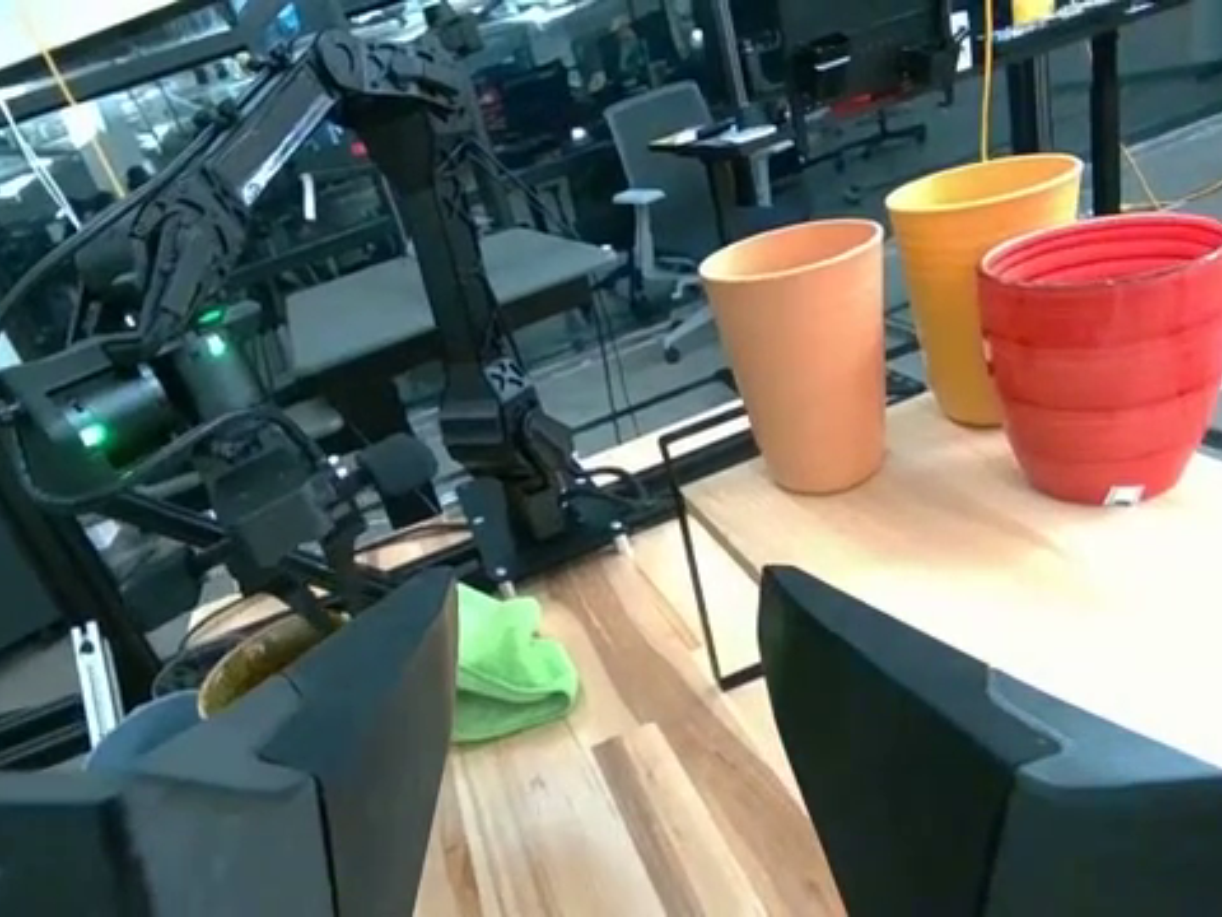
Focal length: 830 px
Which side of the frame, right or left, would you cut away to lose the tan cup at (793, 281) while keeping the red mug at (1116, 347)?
left

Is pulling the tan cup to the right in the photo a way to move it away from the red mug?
no

